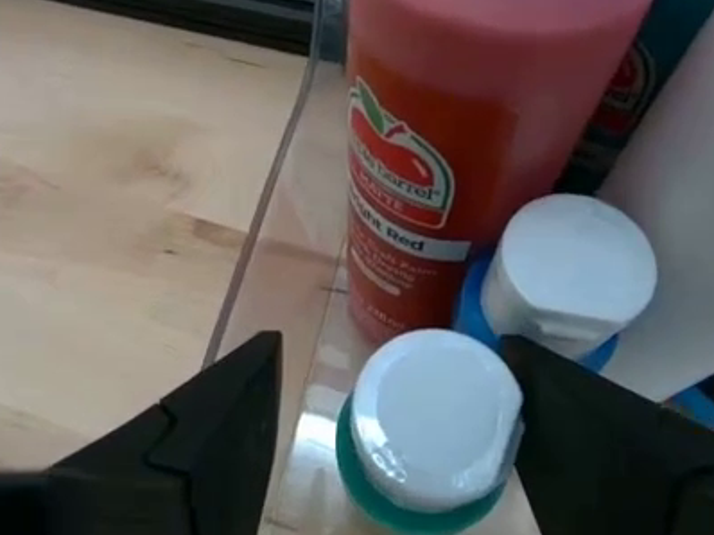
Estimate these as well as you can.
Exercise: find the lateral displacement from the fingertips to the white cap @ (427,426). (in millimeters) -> Right by 3mm
